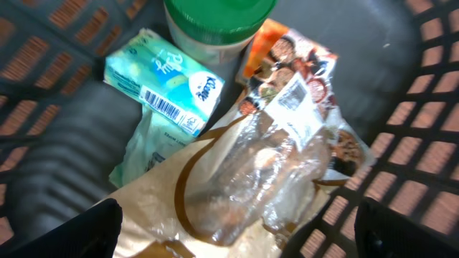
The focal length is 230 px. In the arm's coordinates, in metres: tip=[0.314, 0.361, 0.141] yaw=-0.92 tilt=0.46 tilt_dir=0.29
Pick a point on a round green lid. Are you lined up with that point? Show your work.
Round green lid: pixel (219, 21)
Spot straight below the gripper: (211, 174)
Error right in the image ≈ 0.000 m
Error up in the image ≈ 0.092 m
Image right, in the arm's axes = (cos(yaw), sin(yaw)) = (cos(-0.92), sin(-0.92)) = (0.606, -0.796)
Image up, in the arm's axes = (-sin(yaw), cos(yaw)) = (0.796, 0.606)
Move = error right × image right + error up × image up = 0.000 × (0.606, -0.796) + 0.092 × (0.796, 0.606) = (0.073, 0.056) m
New position = tip + move = (0.314, 0.361) + (0.073, 0.056) = (0.387, 0.417) m
Distance to move = √(0.073² + 0.056²) = 0.092 m
Lined up (within 0.02 m)? 0.092 ≥ 0.02, so no
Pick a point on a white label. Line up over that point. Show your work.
White label: pixel (292, 110)
Spot straight below the gripper: (211, 174)
Error right in the image ≈ 0.057 m
Error up in the image ≈ 0.046 m
Image right, in the arm's axes = (cos(yaw), sin(yaw)) = (cos(-0.92), sin(-0.92)) = (0.606, -0.796)
Image up, in the arm's axes = (-sin(yaw), cos(yaw)) = (0.796, 0.606)
Move = error right × image right + error up × image up = 0.057 × (0.606, -0.796) + 0.046 × (0.796, 0.606) = (0.071, -0.017) m
New position = tip + move = (0.314, 0.361) + (0.071, -0.017) = (0.385, 0.344) m
Distance to move = √(0.071² + (-0.017)²) = 0.073 m
Already lined up (within 0.02 m)? 0.073 ≥ 0.02, so no
